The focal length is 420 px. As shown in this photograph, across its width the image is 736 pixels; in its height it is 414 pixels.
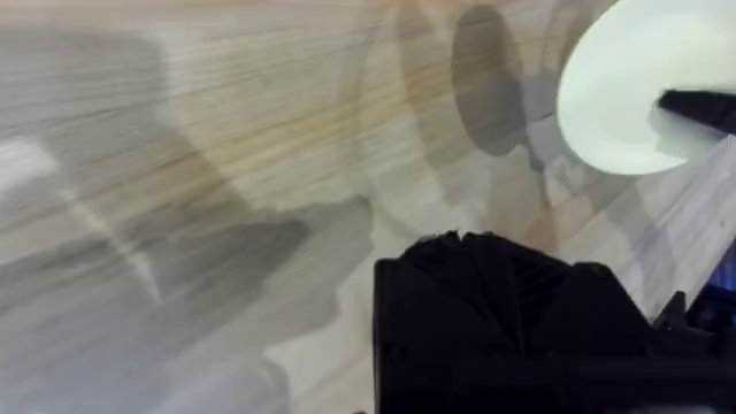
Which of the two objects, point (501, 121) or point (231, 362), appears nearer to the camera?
point (231, 362)

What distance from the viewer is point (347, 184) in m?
0.26

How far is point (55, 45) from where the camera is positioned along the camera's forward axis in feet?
0.53

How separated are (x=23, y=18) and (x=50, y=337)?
12.6 centimetres

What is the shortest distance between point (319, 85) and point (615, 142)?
19.2cm

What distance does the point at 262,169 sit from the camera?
8.79 inches

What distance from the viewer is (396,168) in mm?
280

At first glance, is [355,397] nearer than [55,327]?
No

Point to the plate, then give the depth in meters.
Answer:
[633,98], 0.254 meters

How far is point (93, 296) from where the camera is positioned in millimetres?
183

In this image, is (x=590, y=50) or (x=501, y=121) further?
(x=501, y=121)

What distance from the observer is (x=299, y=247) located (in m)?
0.24

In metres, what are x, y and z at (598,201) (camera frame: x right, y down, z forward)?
(0.265, -0.011, 0.475)

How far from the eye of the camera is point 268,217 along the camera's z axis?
0.23 metres

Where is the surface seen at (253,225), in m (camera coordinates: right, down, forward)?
(-0.059, 0.008, 0.224)

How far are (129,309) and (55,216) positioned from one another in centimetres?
5.2

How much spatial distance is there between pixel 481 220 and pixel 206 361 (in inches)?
9.09

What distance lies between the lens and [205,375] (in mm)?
219
